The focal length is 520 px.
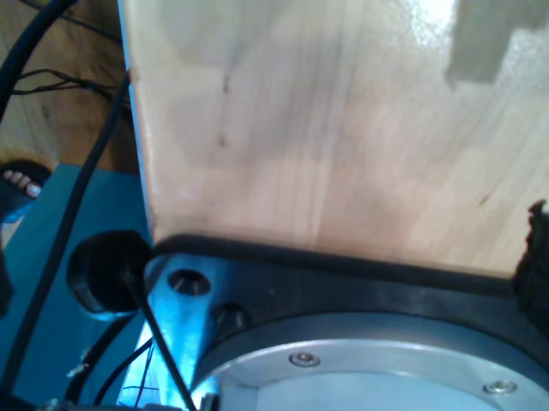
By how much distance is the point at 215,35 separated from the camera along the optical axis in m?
0.094

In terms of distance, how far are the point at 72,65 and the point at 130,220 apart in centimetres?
31.5

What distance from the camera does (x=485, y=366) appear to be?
0.137 m

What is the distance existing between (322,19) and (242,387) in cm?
10.9

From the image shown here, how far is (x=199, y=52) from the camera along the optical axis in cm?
9.7

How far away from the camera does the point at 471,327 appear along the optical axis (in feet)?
0.447

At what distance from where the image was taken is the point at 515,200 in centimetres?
11.2

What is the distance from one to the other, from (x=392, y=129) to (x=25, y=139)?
1.192m

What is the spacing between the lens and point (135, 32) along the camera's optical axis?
9.6 cm

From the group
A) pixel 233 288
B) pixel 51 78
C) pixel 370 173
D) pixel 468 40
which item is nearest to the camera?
pixel 468 40

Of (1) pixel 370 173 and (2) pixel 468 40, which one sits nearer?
(2) pixel 468 40

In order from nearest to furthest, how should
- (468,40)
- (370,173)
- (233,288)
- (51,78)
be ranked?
1. (468,40)
2. (370,173)
3. (233,288)
4. (51,78)

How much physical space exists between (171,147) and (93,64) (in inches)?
38.26

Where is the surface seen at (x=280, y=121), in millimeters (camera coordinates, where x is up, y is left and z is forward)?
(18, -2, 105)

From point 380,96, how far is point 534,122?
2.9 cm

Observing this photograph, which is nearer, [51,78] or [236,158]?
[236,158]

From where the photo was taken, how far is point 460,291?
0.127m

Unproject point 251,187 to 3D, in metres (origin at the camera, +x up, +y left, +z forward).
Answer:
(0.005, 0.005, 0.119)

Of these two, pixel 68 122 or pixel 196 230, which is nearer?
pixel 196 230

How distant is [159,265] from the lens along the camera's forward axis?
0.441ft

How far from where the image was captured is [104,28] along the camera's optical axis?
93.9 centimetres

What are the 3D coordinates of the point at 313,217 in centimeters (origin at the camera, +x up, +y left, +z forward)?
(-0.2, -1.0, 12.3)

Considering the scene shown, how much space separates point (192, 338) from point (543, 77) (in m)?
0.115
